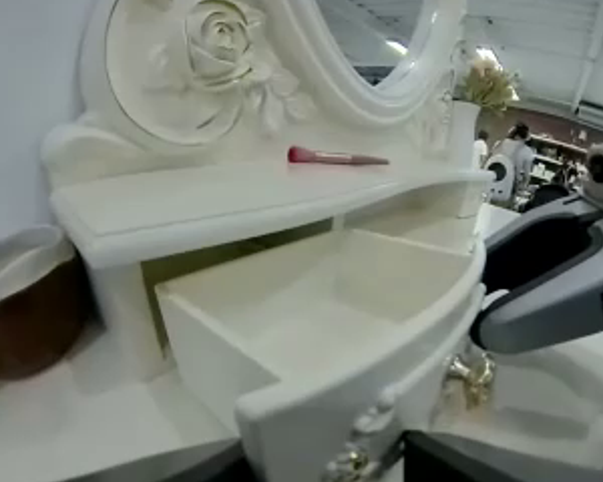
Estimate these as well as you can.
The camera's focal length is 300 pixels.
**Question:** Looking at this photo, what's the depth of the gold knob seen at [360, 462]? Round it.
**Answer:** 3 in

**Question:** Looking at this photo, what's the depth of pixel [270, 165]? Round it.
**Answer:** 11 in

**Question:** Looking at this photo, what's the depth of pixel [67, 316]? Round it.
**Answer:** 6 in

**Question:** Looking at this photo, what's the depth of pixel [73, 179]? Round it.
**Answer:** 7 in

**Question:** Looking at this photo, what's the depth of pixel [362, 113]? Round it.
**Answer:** 15 in

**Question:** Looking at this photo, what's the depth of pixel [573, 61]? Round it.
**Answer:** 108 in

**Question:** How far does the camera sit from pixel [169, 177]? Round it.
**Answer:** 8 in

